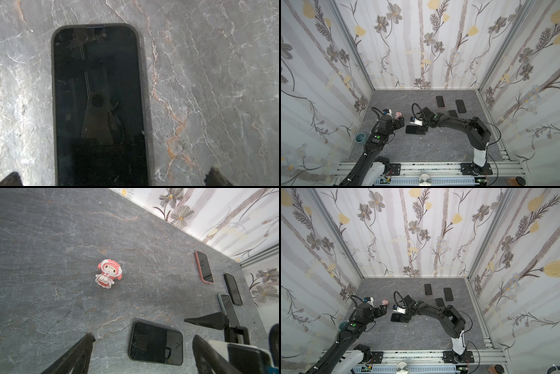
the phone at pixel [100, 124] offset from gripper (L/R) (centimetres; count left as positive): 0.8
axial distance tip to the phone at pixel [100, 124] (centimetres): 5.7
